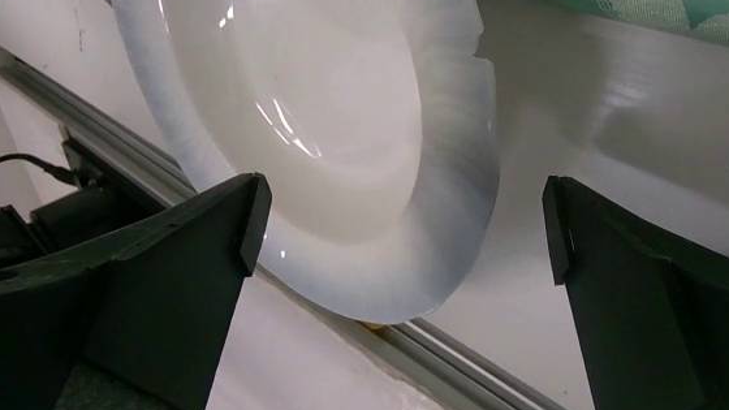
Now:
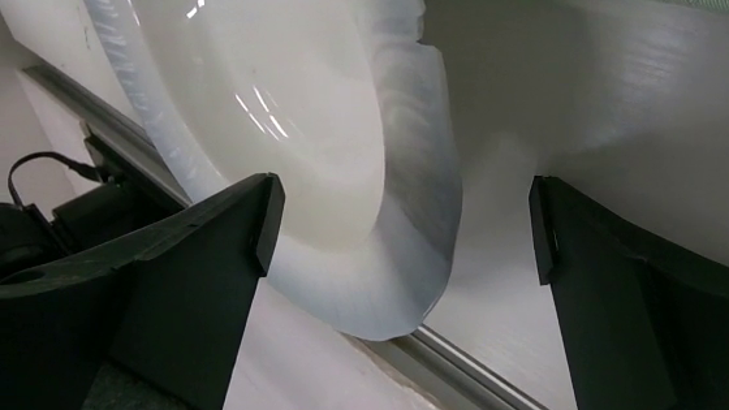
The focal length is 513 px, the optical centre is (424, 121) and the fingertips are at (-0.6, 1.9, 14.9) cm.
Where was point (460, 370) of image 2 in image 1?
[449, 365]
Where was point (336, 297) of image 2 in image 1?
[350, 286]
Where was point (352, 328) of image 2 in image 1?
[366, 314]
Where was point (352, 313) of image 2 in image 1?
[367, 300]
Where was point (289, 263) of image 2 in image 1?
[301, 256]
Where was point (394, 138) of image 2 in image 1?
[437, 136]
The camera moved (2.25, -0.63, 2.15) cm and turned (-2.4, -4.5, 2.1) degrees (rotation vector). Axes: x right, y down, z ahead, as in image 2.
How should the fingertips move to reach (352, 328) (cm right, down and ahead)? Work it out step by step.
Match in image 1: (366, 314)
Lens distortion: small
With the camera's turn undone = (366, 314) rotated by (2.4, 4.5, -2.1) degrees = (414, 290)
Shift in x = 414 − 352 = 62 px
Pixels from centre = 414 − 424 = -10 px
Depth = (focal length × move right − pixels from centre × move ahead) ÷ shift = (513 × 2.25 − (-10) × 2.15) ÷ 62 = (1154.25 − (-21.5)) ÷ 62 = 1175.75 ÷ 62 = 19.0 cm
Right of the camera = (x − centre x) × depth ÷ focal length = (352 − 424) × 19.0 ÷ 513 = -2.7 cm
Down from the camera = (y − centre y) × depth ÷ focal length = (328 − 121) × 19.0 ÷ 513 = 7.7 cm
From the fingertips = (right, down, depth) − fingertips = (-2.7, 7.7, 19.0) − (-0.6, 1.9, 14.9) = (-2.1, 5.8, 4.1) cm
Between the fingers? no
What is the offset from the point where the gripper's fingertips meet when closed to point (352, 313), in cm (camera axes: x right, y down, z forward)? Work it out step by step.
Match in image 1: (367, 300)
Lens distortion: small
With the camera's turn undone = (367, 300) rotated by (2.4, 4.5, -2.1) degrees = (414, 277)
Shift in x = 414 − 352 = 62 px
Pixels from centre = 414 − 424 = -10 px
Depth = (focal length × move right − pixels from centre × move ahead) ÷ shift = (513 × 2.25 − (-10) × 2.15) ÷ 62 = (1154.25 − (-21.5)) ÷ 62 = 1175.75 ÷ 62 = 19.0 cm
Right of the camera = (x − centre x) × depth ÷ focal length = (352 − 424) × 19.0 ÷ 513 = -2.7 cm
Down from the camera = (y − centre y) × depth ÷ focal length = (313 − 121) × 19.0 ÷ 513 = 7.1 cm
From the fingertips = (right, down, depth) − fingertips = (-2.7, 7.1, 19.0) − (-0.6, 1.9, 14.9) = (-2.1, 5.2, 4.1) cm
Between the fingers? no
